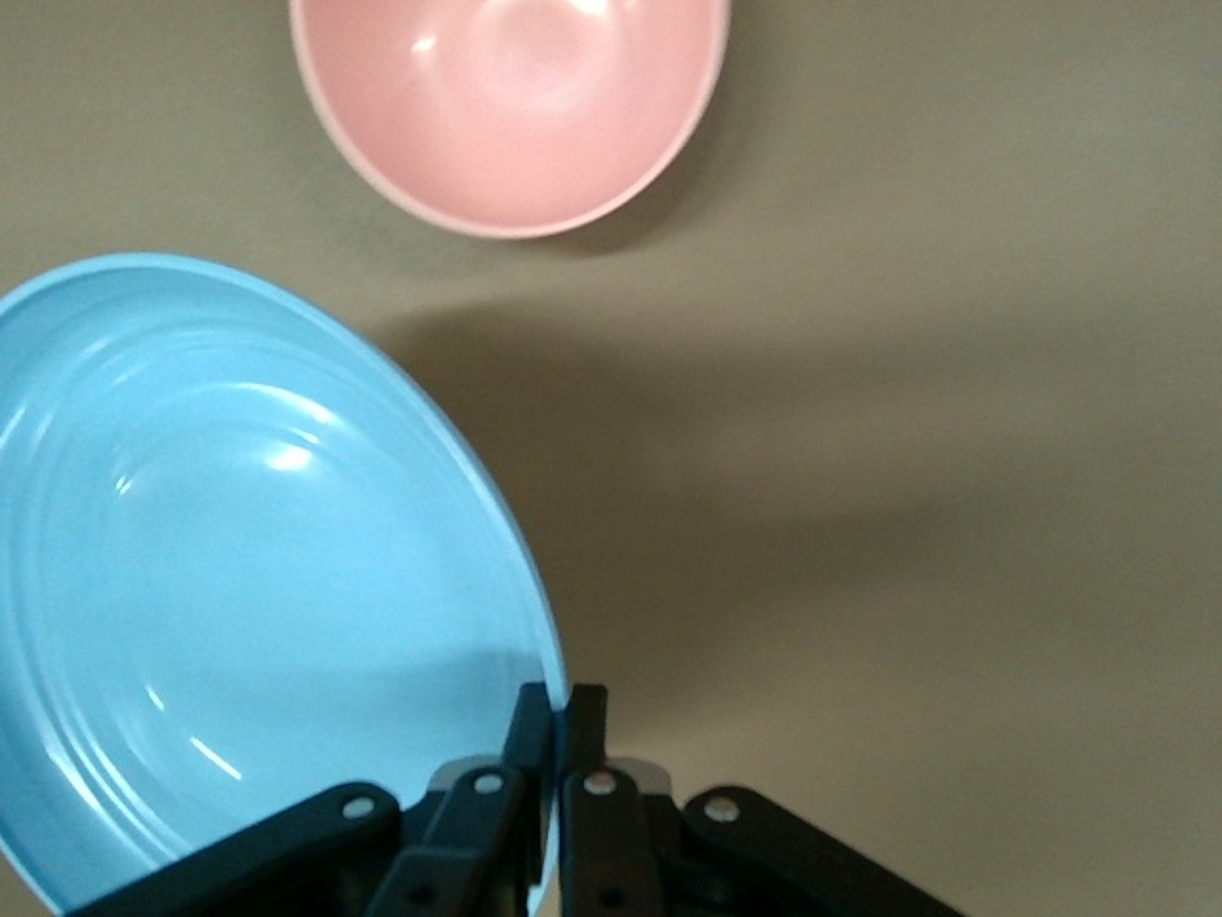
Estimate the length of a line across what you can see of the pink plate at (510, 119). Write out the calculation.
Actual span ≈ 11.8 cm
Edge pixels: (321, 118), (697, 118)
Apparent span = 697 - 321 = 376 px
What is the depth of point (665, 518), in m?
0.319
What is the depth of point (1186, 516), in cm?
30.9
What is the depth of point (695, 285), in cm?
29.7
